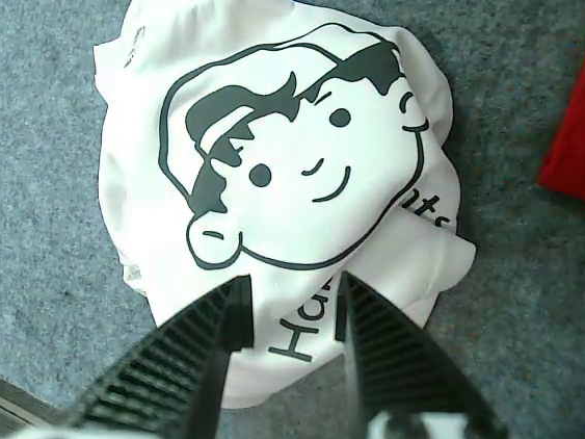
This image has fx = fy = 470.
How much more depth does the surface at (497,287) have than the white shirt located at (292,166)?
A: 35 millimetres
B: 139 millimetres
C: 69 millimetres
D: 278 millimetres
A
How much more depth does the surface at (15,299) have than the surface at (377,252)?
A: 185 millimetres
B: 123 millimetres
B
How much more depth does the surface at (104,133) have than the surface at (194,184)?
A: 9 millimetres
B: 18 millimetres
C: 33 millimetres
C
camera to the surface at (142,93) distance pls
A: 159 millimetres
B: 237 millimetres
B
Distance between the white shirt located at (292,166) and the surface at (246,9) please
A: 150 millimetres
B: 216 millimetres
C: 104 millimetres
C
